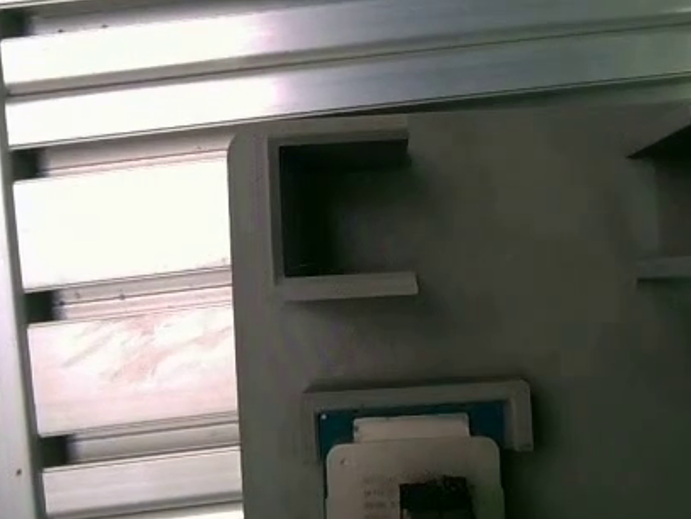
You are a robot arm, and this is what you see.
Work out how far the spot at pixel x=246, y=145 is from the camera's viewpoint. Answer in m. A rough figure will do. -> 0.18 m.
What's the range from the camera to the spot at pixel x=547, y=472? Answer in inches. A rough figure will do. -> 7 in.
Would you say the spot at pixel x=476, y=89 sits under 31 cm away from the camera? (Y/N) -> Y.
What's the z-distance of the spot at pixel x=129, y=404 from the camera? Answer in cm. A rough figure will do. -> 19 cm.
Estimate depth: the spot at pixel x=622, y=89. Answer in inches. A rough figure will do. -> 7 in.
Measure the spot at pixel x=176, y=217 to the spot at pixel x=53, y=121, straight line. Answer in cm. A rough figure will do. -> 4 cm.
